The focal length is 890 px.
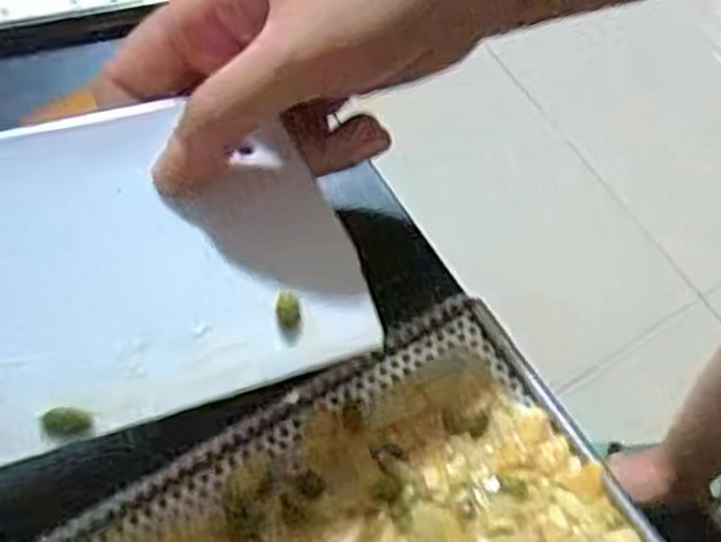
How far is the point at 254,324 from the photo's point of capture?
0.270 meters

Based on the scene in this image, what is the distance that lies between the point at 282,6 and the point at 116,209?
78mm

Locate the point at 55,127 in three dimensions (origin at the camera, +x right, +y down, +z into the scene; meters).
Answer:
(-0.091, -0.043, 0.271)

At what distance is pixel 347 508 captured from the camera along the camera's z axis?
30.0cm

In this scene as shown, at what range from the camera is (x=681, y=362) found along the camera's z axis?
1.194 metres

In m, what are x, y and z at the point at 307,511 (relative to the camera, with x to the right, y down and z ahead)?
(-0.017, 0.078, 0.300)

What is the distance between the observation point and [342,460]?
308 mm

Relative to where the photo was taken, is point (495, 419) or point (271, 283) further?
point (495, 419)

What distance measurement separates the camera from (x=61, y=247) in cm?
26.6

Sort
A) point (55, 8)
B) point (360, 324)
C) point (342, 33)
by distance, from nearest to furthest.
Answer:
point (342, 33)
point (360, 324)
point (55, 8)

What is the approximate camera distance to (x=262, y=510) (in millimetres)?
301

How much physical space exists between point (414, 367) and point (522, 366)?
0.040m

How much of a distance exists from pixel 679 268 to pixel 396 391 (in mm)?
961

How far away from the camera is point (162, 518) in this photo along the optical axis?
0.991 ft

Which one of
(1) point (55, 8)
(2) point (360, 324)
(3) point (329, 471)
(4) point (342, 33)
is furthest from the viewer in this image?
(1) point (55, 8)

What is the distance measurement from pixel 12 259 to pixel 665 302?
3.461 ft

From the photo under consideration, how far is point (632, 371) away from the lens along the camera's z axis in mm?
1172

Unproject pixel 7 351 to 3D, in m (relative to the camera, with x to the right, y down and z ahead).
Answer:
(-0.096, 0.021, 0.254)

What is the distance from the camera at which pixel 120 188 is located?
10.75 inches

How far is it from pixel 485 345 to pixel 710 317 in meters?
0.974

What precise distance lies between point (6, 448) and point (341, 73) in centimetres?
13.7

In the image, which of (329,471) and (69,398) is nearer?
(69,398)

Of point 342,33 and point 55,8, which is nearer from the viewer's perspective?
point 342,33
